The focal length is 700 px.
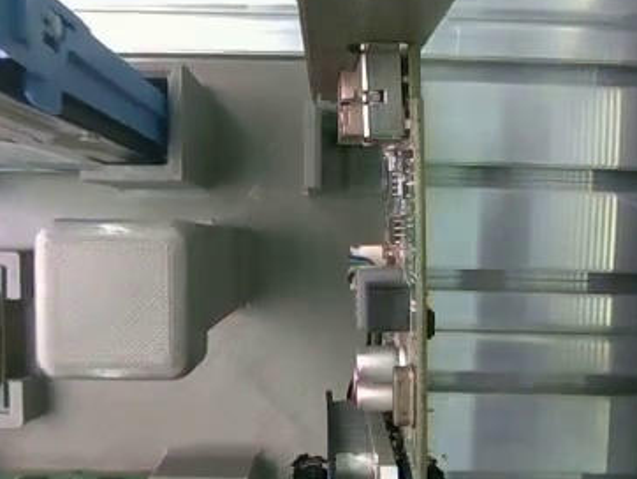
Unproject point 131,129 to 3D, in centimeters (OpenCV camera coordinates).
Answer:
(-5.2, -3.0, 19.4)

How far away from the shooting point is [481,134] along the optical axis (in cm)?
26.5

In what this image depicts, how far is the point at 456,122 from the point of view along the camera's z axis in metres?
0.265

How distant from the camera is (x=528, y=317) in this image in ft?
0.868

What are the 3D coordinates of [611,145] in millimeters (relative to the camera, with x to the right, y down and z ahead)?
(112, -36, 262)

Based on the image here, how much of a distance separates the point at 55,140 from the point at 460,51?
6.11 inches

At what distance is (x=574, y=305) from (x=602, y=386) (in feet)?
0.110

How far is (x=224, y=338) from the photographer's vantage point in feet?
0.860

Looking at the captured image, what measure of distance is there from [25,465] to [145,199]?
0.370 feet

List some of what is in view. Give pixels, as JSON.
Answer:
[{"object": "gpu", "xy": [405, 254]}]

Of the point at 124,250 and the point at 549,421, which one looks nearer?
the point at 124,250

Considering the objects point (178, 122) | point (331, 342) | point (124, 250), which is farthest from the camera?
point (331, 342)

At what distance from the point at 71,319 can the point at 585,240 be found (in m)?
0.203

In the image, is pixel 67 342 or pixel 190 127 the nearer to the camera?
pixel 67 342

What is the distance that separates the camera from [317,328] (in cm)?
26.1

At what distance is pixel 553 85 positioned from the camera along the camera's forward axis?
26.3 cm

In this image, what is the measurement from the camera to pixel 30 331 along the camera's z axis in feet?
0.867

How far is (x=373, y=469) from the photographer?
4.54 inches
